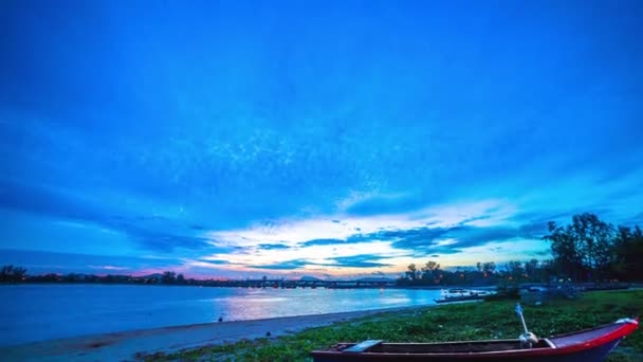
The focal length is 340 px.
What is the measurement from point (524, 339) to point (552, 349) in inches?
31.3

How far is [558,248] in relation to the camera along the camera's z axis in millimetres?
73500

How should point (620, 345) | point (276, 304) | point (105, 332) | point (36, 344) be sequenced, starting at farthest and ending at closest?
point (276, 304) → point (105, 332) → point (36, 344) → point (620, 345)

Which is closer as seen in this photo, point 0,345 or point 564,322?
point 564,322

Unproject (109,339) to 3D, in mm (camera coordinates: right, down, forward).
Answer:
(-14723, 10978, 23344)

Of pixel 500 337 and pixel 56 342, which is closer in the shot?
pixel 500 337

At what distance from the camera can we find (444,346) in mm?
8172

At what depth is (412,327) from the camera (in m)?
18.6

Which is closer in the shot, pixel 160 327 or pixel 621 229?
pixel 160 327

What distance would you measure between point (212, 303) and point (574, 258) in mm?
81010

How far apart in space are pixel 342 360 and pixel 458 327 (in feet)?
44.5

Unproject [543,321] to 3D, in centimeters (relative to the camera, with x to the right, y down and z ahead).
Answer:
(1145, 724, 1738)

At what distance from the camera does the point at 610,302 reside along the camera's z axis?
23.5 m

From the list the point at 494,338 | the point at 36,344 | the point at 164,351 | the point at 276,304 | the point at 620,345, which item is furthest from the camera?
the point at 276,304

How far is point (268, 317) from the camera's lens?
148 feet

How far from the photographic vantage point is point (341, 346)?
28.1 ft

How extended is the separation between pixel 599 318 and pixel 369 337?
1141cm

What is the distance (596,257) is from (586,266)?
133 inches

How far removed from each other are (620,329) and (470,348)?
3.04 metres

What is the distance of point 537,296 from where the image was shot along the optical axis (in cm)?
2942

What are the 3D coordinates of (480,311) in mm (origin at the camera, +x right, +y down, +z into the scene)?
(11902, 9767, 25141)

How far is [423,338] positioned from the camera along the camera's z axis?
16.2m

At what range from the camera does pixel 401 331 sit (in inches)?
709
